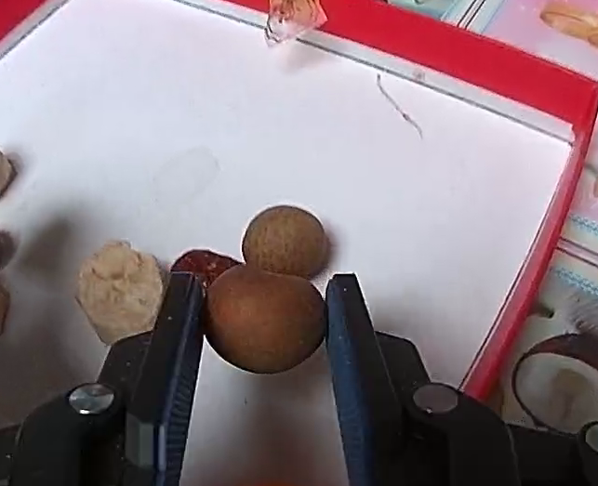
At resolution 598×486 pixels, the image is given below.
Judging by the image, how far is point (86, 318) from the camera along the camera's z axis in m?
0.17

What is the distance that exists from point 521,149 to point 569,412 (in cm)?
8.8

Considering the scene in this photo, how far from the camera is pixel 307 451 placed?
0.14 meters

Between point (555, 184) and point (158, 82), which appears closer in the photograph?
point (555, 184)

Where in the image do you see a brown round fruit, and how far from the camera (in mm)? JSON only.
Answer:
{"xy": [265, 318], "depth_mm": 116}

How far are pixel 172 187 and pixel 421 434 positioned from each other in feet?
0.45

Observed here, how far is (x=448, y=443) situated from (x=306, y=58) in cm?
17.4

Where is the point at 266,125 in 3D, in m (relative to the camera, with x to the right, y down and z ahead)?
(-0.012, -0.042, 0.201)

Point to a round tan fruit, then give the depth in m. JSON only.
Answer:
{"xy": [284, 241], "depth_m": 0.155}

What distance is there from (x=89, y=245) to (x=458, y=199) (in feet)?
0.40

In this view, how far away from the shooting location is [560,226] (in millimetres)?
137

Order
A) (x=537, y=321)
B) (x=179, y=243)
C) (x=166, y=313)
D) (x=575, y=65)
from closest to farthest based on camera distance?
(x=166, y=313) < (x=537, y=321) < (x=179, y=243) < (x=575, y=65)

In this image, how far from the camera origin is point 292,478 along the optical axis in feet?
0.45

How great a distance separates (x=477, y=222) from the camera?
6.70 inches

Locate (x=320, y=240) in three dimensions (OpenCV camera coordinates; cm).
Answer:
(0.6, -0.1, 15.8)

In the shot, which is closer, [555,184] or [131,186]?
[555,184]

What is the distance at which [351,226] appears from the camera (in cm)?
17.5

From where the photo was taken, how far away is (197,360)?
109mm

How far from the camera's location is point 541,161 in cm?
17.7
